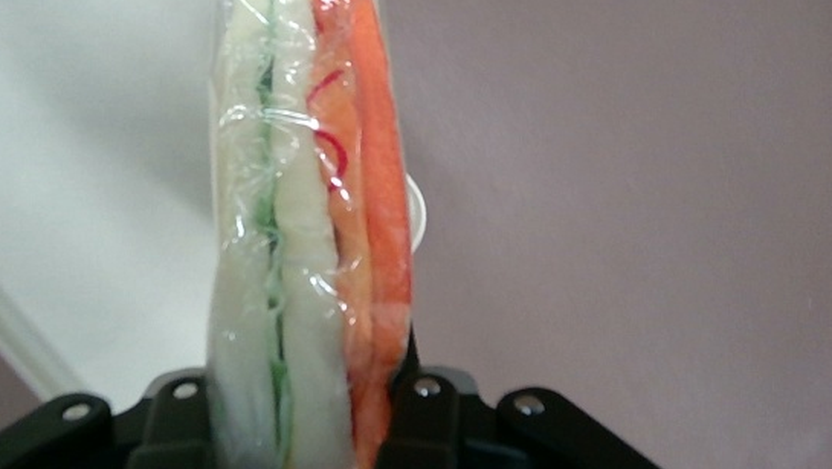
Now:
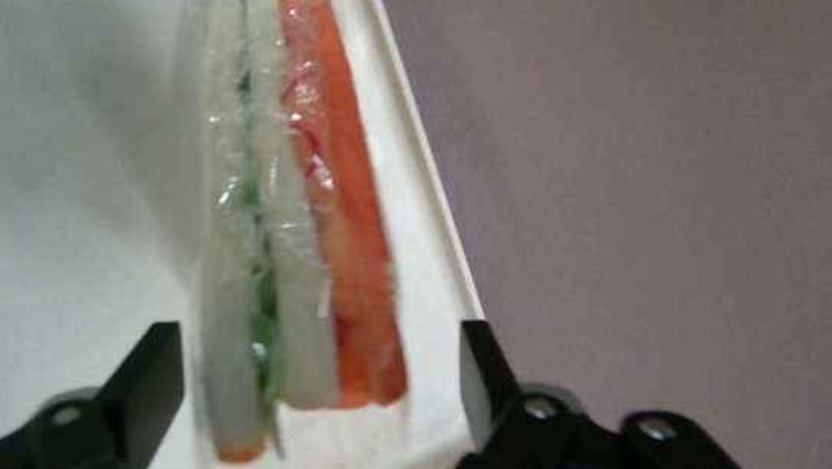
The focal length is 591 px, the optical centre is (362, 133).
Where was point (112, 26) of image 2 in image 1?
[117, 39]
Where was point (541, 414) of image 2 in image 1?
on the gripper
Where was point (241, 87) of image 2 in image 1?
moved
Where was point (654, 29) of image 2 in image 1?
out of view
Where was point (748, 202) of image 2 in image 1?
[566, 34]
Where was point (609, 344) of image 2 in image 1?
[496, 156]
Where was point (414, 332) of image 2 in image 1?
hidden
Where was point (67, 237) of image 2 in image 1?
[128, 167]
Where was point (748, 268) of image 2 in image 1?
[583, 79]
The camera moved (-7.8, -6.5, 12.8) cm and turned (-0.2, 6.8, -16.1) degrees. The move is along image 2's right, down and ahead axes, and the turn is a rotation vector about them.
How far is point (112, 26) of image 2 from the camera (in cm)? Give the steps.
In image 1: (117, 39)
Lens distortion: small
Without the rotation = (117, 39) rotated by (0.2, -6.8, 16.1) degrees = (70, -46)
Disparity in y = -46 - 26 = -72 px
Pixels from centre = -46 - 133 = -179 px
Depth = (focal length × move down - pixels from centre × move ahead) / disparity = (591 × (-6.5) - (-179) × 12.8) / (-72) = (-3841.5 - (-2291.2)) / (-72) = -1550.3 / (-72) = 21.5 cm
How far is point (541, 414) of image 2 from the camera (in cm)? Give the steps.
In image 1: it moves with the camera, so can't triangulate
Depth ≈ 9.7 cm
